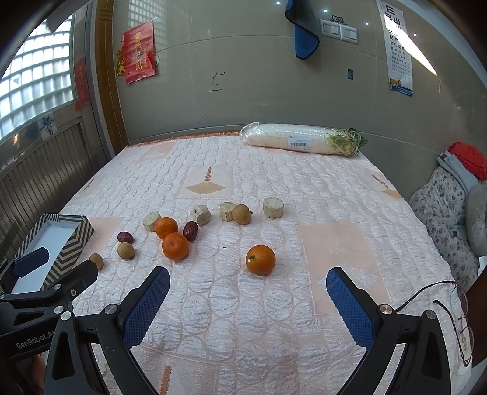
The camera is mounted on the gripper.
How wide is the orange at <261, 257> where the fingers would close on it?
Answer:
Close to 0.031 m.
Does the orange at <261, 257> or the tan fruit at <242, 215> sit farther from the camera?
Answer:
The tan fruit is further away.
Would a 0.07 m slot accommodate the tan fruit at <242, 215> widthwise? Answer yes or no.
Answer:
yes
